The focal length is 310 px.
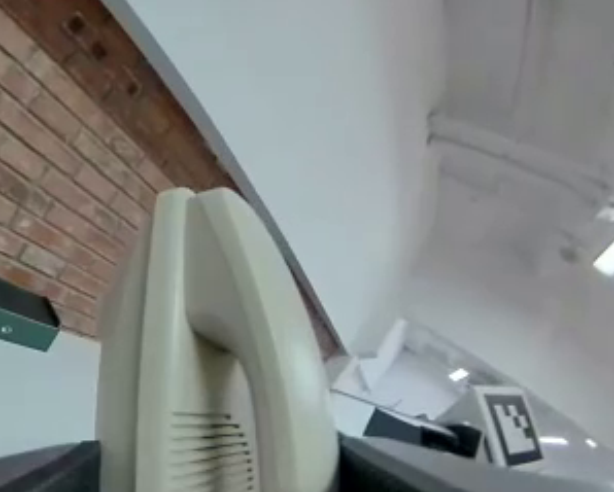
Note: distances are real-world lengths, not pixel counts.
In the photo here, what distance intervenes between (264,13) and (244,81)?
18.5 cm

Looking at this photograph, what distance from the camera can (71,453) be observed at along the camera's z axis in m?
0.051

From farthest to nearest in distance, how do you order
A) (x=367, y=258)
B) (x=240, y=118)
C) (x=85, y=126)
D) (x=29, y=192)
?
(x=367, y=258), (x=240, y=118), (x=85, y=126), (x=29, y=192)

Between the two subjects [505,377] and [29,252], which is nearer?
[29,252]

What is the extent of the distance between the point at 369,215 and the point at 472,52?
1.218 metres

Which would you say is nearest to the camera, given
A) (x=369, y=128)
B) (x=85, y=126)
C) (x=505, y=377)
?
(x=85, y=126)

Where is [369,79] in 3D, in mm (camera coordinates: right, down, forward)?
(274, -674, 1254)

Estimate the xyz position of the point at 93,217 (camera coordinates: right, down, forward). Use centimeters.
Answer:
(-52.5, -8.9, 66.5)

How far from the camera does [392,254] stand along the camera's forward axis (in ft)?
8.726

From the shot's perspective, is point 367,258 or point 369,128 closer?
point 369,128

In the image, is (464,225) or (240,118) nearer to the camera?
(240,118)

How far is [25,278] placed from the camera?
0.548m

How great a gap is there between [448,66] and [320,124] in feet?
4.817

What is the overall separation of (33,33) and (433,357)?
18.496 ft

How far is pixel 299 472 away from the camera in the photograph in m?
0.058

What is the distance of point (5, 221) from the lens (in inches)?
18.73

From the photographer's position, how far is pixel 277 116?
0.895 m

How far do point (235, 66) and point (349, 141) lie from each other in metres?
0.684

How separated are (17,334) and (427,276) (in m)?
3.650

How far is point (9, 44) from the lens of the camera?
0.378 meters

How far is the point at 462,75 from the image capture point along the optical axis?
6.430ft

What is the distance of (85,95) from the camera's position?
55.1 centimetres

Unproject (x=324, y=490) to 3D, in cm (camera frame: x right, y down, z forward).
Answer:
(0.7, 5.5, 6.0)
